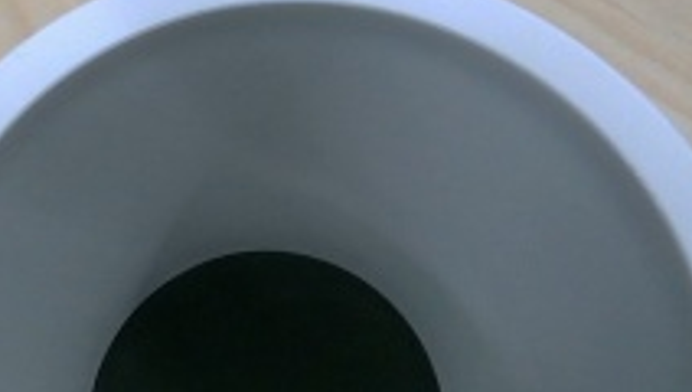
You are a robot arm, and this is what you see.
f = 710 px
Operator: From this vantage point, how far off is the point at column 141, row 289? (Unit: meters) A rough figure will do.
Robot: The point at column 141, row 289 sits about 0.12 m away.
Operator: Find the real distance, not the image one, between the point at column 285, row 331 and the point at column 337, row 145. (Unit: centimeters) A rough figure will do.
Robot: Roughly 5 cm.
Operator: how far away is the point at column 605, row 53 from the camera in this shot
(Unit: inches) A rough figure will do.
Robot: Estimated at 8 in.
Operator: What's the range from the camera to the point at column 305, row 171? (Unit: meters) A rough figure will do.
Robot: I'd say 0.10 m.
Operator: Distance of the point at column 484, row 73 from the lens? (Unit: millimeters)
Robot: Its depth is about 81 mm.
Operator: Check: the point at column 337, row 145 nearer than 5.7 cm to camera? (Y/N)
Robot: N.
